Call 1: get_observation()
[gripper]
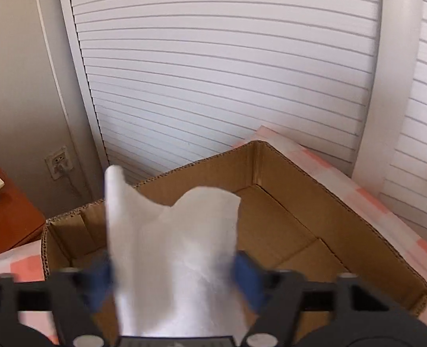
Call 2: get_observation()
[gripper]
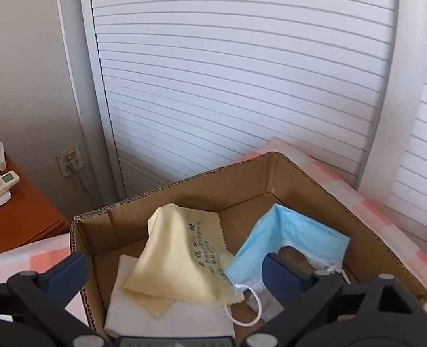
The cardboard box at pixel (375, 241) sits 24.2cm from the camera.
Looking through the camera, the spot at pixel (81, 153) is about 89.8cm away.
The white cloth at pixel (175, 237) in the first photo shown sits 14.6cm from the camera.
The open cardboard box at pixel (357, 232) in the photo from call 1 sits 23.7cm from the camera.
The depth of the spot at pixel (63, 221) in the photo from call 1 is 25.1cm.
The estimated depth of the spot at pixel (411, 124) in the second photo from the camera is 32.9cm.
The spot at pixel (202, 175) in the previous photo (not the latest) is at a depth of 31.8cm.
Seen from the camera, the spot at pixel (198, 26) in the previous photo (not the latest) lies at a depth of 47.0cm.
